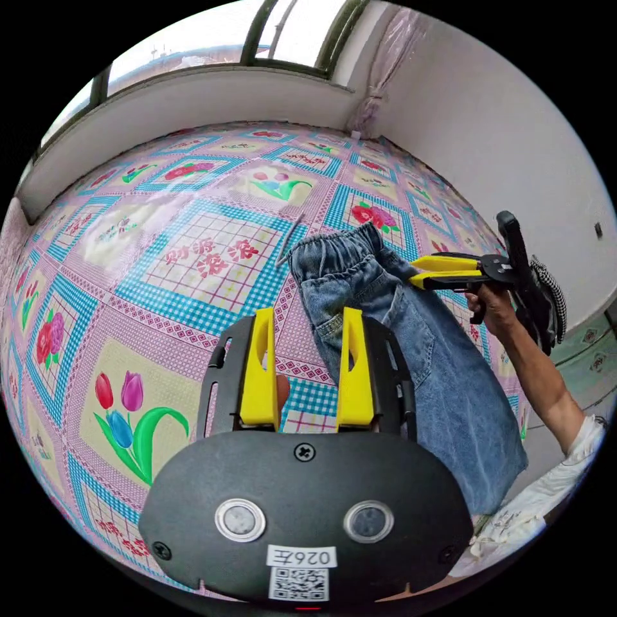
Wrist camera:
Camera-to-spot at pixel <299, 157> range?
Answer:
It's 494 mm away.
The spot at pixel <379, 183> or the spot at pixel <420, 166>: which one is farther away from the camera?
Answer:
The spot at pixel <420, 166> is farther.
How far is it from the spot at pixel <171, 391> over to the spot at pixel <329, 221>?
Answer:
About 397 mm, straight-line.
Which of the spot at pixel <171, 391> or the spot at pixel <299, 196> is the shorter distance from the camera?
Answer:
That would be the spot at pixel <171, 391>.
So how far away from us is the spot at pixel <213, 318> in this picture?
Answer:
It's 211 mm away.
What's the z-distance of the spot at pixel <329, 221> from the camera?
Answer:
Somewhere near 354 mm.
